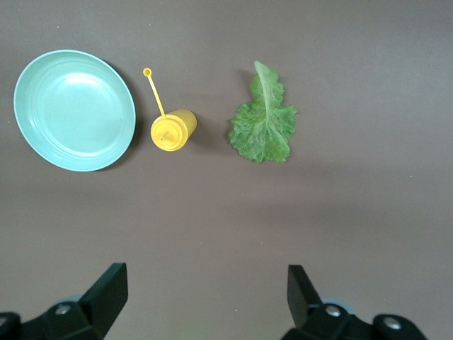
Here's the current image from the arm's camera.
- Where does the leaf sit, left or right, with respect to the gripper?
= right
- How should the TCP move, along its own three axes, to reach the plate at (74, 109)? Give it in m.
= left 0.250; up 0.130; forward 0.323
- How far in front of the tool tip does the leaf sit along the gripper's pointing direction, ignoring sideways offset? Give it in m. Leave out the unit.
= 0.319
- Which direction along the image's vertical axis must the gripper shift to point at the leaf?
= up
